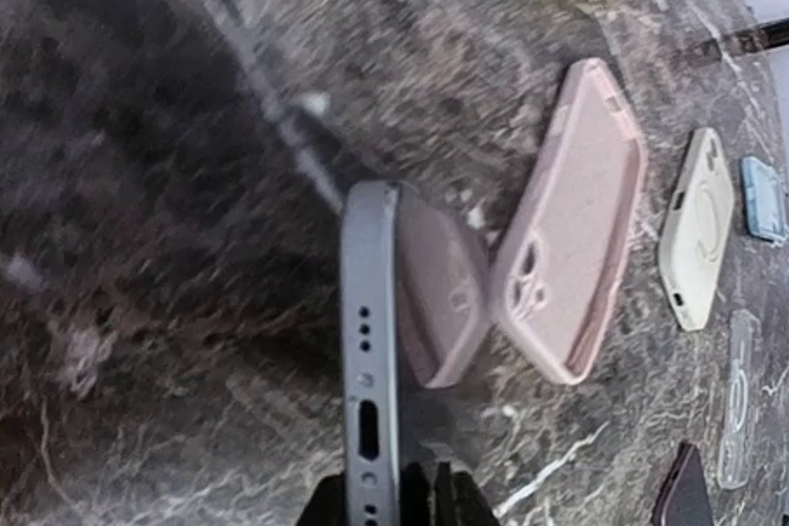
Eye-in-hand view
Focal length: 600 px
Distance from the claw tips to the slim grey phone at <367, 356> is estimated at 0.034 m.
